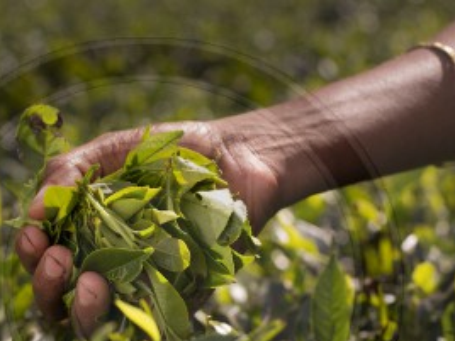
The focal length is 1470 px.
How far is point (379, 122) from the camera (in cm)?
88.4
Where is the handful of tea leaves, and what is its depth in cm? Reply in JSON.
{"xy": [153, 233], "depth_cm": 72.8}
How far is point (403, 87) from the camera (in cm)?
90.0
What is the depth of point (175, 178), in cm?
73.9
